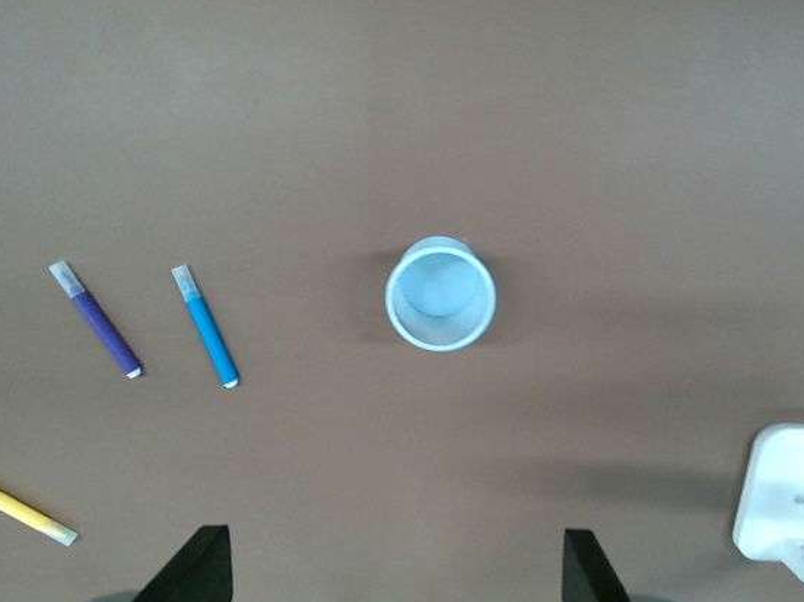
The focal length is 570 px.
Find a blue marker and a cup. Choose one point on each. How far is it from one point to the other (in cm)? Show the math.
Blue marker: at (196, 305), depth ≈ 56.2 cm
Cup: at (439, 287), depth ≈ 56.3 cm
Offset across the image ≈ 24.4 cm
Depth offset = 56.3 - 56.2 = 0.1 cm
Total distance = sqrt(offset across the image^2 + depth offset^2) = sqrt(24.4^2 + 0.1^2) = 24.4 cm
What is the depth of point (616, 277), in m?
0.57
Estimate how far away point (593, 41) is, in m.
0.50
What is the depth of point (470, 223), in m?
0.55
